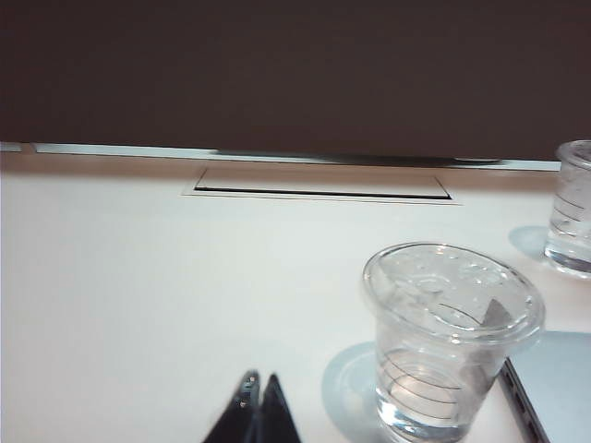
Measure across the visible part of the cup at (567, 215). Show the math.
True size ≈ 13.8 cm
Edge pixels: (567, 143), (567, 272)
Size in pixels = 272 − 143 = 129 px
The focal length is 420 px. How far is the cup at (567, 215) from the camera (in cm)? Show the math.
Depth = focal length × true size / size in pixels = 420 × 13.8 / 129 = 44.9 cm
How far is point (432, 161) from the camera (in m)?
0.766
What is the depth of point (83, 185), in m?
0.662
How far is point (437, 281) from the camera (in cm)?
24.4
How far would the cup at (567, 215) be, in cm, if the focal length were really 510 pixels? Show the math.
Depth = focal length × true size / size in pixels = 510 × 13.8 / 129 = 54.6 cm
